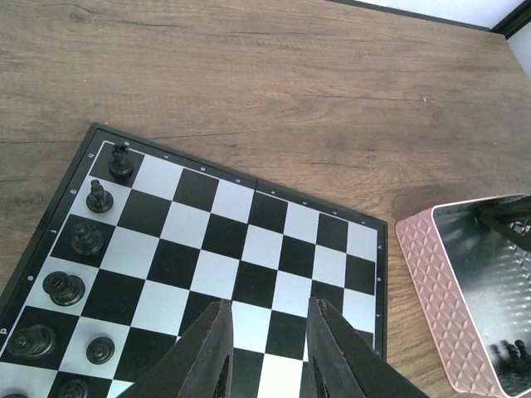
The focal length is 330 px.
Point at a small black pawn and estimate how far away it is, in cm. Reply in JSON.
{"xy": [100, 201], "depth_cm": 21.9}
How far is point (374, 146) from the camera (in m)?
0.39
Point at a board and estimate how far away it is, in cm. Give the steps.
Location: (197, 232)
Edges: (21, 260), (386, 260)
Size in the image = 386 - 21 = 365 px
Physical size ~ 29.0 cm
Depth = focal length * physical size / size in the image = 330 * 29.0 / 365 = 26.2 cm
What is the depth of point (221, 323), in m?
0.08
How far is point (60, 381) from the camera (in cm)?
19.1
